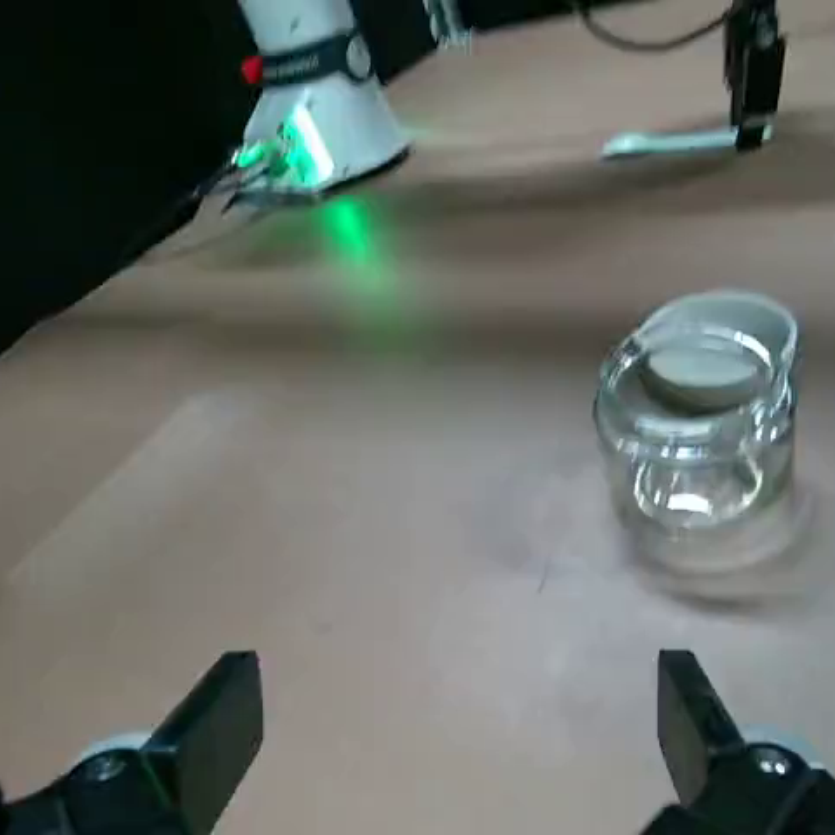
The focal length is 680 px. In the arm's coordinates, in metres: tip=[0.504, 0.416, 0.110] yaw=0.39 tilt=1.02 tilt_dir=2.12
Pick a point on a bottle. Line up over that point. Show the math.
Bottle: pixel (698, 437)
Spot straight below the gripper: (555, 829)
Error right in the picture ≈ 0.077 m
Error up in the picture ≈ 0.129 m
Picture right, in the arm's axes = (cos(yaw), sin(yaw)) = (cos(0.39), sin(0.39)) = (0.925, 0.380)
Picture up, in the arm's axes = (-sin(yaw), cos(yaw)) = (-0.380, 0.925)
Move = error right × picture right + error up × picture up = 0.077 × (0.925, 0.380) + 0.129 × (-0.380, 0.925) = (0.022, 0.149) m
New position = tip + move = (0.504, 0.416) + (0.022, 0.149) = (0.526, 0.565) m
Distance to move = √(0.022² + 0.149²) = 0.151 m
Lined up already (within 0.02 m)? 0.151 ≥ 0.02, so no
